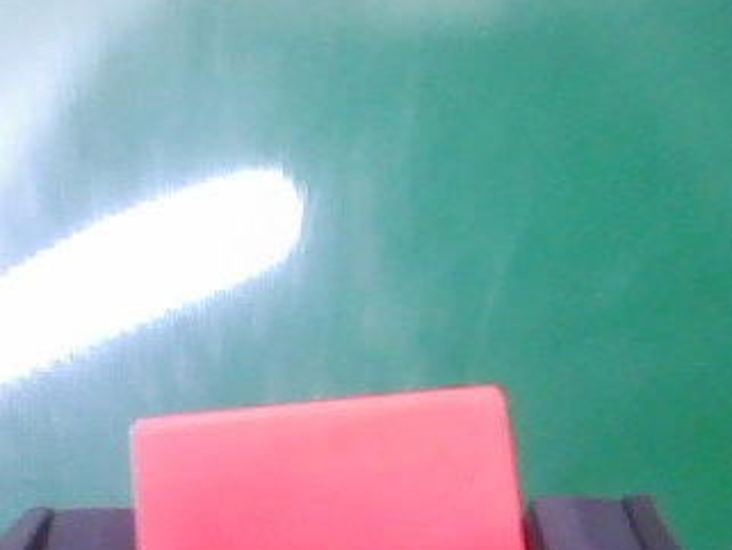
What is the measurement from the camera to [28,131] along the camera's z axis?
359 mm

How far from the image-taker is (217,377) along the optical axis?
0.321 meters

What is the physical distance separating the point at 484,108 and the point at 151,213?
4.64 inches

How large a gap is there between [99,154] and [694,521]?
210mm

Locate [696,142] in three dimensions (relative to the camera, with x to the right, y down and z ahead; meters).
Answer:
(0.111, -0.044, 0.383)

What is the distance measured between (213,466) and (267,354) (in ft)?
0.711

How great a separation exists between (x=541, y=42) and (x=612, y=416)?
5.68 inches

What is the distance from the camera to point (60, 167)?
1.160 feet

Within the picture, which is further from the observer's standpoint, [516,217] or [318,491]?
[516,217]

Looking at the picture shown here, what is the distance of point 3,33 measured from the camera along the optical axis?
0.380m

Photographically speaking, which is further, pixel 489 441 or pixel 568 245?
pixel 568 245

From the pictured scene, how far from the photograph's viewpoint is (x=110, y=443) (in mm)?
307

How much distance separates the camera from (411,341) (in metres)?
0.333

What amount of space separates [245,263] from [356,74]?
0.085 meters

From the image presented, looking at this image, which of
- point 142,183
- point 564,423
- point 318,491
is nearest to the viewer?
point 318,491

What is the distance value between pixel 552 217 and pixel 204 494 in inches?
10.45

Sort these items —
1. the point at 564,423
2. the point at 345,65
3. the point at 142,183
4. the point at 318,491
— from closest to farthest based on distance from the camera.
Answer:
the point at 318,491 < the point at 564,423 < the point at 142,183 < the point at 345,65

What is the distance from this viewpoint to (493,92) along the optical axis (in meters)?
0.387

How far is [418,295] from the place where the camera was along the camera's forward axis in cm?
34.1

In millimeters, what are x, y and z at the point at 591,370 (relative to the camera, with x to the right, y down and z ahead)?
(66, 28, 333)

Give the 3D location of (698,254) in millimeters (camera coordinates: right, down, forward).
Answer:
(105, -6, 358)

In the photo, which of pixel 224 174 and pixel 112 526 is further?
pixel 224 174

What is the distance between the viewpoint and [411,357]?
33.0cm
